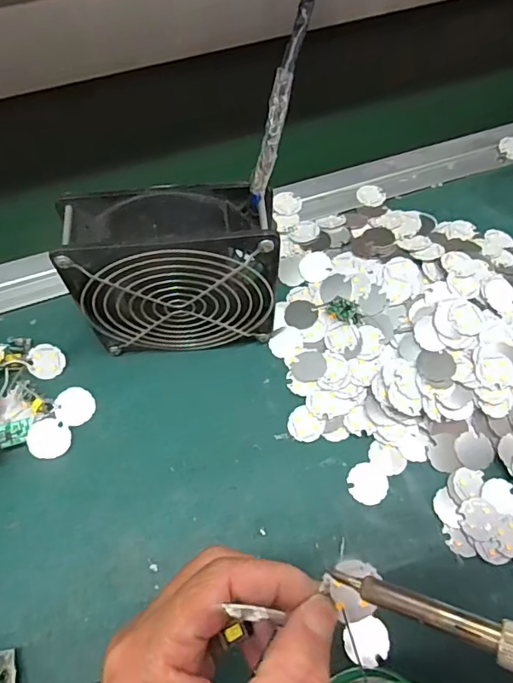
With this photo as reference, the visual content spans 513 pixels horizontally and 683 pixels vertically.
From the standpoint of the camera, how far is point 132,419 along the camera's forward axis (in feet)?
1.09

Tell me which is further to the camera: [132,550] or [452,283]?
[452,283]

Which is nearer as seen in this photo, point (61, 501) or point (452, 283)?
point (61, 501)

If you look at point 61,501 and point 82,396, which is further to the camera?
point 82,396

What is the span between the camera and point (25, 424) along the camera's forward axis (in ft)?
1.04

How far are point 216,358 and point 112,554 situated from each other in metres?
0.14

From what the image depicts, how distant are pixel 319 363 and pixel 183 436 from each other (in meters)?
0.11

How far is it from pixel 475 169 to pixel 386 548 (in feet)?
1.09

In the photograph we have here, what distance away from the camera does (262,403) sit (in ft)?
1.10

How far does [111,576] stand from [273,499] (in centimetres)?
10.6

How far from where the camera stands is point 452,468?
0.32 metres

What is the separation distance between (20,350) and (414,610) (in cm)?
29.6

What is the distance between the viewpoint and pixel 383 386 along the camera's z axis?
0.33 meters

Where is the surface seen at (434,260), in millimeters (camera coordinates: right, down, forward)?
(131, -60, 361)

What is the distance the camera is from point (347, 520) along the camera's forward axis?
304 millimetres

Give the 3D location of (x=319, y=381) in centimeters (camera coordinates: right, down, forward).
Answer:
(4.4, 2.8, 33.7)

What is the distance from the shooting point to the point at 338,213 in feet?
1.34

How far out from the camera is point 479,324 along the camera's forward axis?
33.0 cm

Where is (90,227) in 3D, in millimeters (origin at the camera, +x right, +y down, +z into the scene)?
(-92, -63, 271)

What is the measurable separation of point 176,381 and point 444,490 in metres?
0.19

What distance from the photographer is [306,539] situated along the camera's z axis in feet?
0.98
